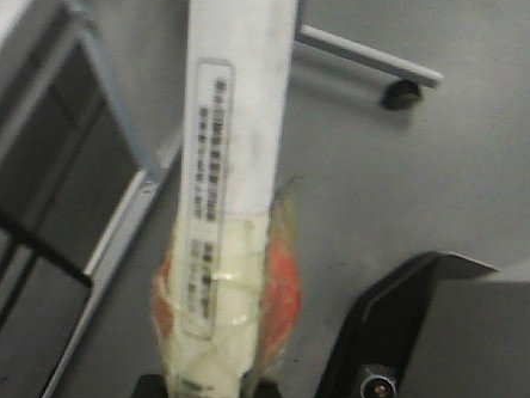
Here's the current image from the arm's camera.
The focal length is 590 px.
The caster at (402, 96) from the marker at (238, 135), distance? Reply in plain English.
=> Straight-line distance, the caster to the marker: 109.2 centimetres.
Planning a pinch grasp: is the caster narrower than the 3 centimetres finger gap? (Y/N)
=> N
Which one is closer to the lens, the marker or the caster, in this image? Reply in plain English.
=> Between the marker and the caster, the lens is nearest to the marker.
